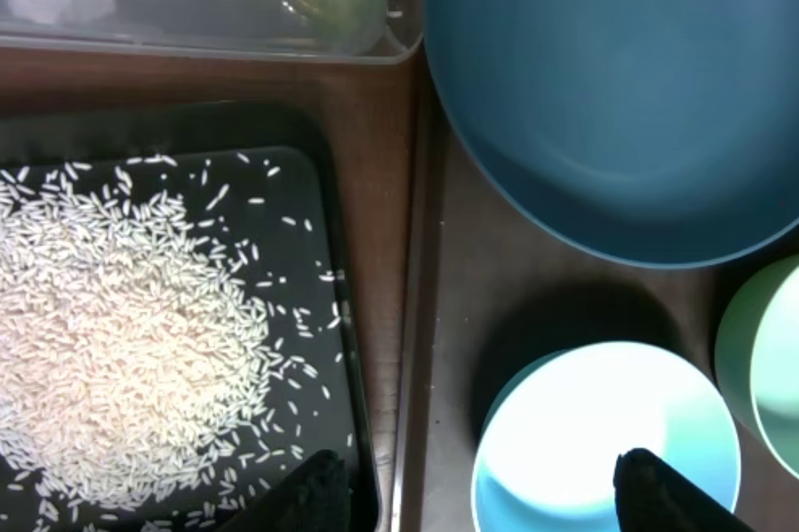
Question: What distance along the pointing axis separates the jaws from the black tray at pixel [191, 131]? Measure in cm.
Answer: Close to 15.9 centimetres.

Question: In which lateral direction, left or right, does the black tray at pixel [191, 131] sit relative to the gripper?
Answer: left

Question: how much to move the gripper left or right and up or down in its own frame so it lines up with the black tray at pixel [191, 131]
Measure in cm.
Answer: The gripper should go 12.2 centimetres to the left and 3.6 centimetres up.

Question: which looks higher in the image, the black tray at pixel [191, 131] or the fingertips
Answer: In the image, the black tray at pixel [191, 131] appears higher than the fingertips.

